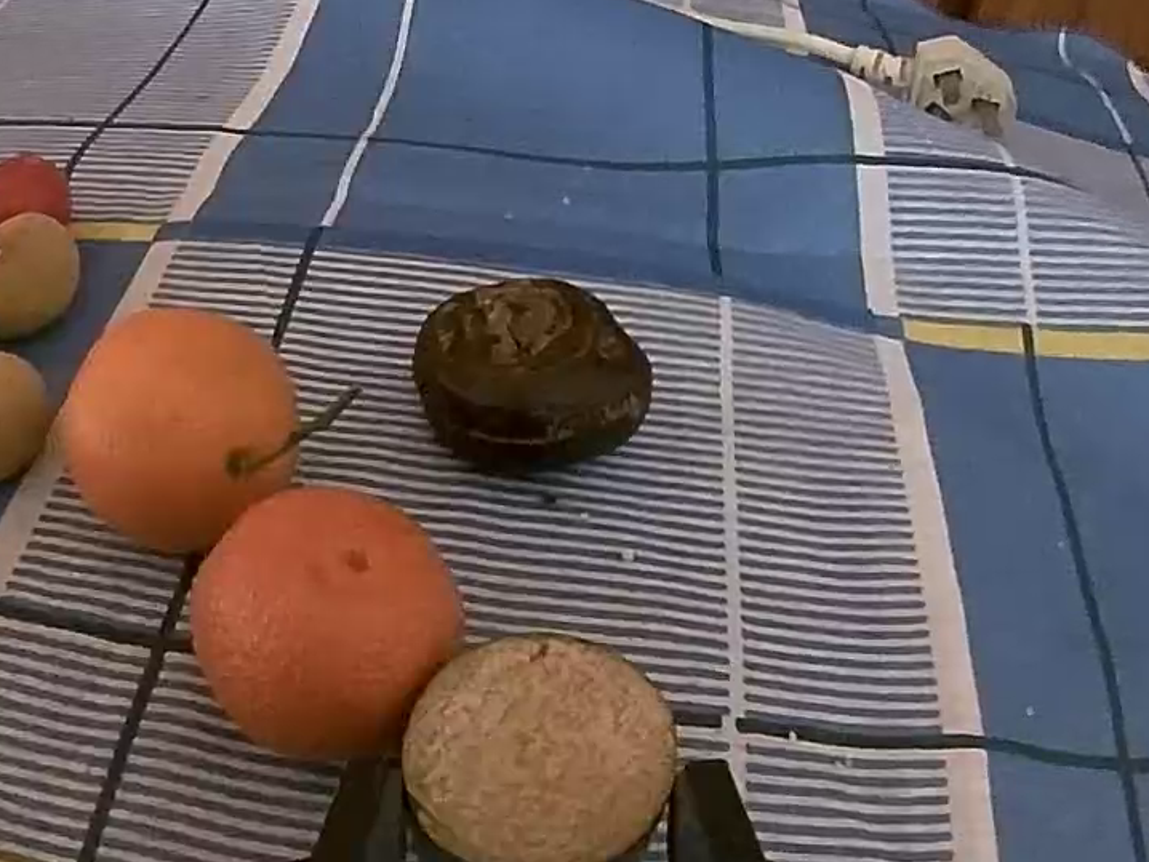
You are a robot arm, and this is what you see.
[request] After turning the printed photo 180 degrees, which side of the plug is the dark round fruit at (524, 371) on, left or right?
[reply] Right.
[request] Consider two claims. First: the dark round fruit at (524, 371) is farther from the lens than the plug. Second: the plug is farther from the lens than the dark round fruit at (524, 371). Which one is wrong, the first claim or the second claim?
[reply] The first claim.
[request] If each object's y is its pixel distance from the top edge of the image, which is farther from zero, the plug or the dark round fruit at (524, 371)?
[reply] The dark round fruit.
[request] If the photo were cut vertically halfway between the plug and the dark round fruit at (524, 371), would the dark round fruit at (524, 371) be on the right or left piece?
[reply] Left.
[request] Ranked by vertical place in the image, with rank 1 nearest the top edge, which of the dark round fruit at (524, 371) or the plug has the lower-numbered rank?
[reply] The plug.
[request] Would the plug lead if the dark round fruit at (524, 371) and the plug got reeled in toward the camera together?
[reply] No.
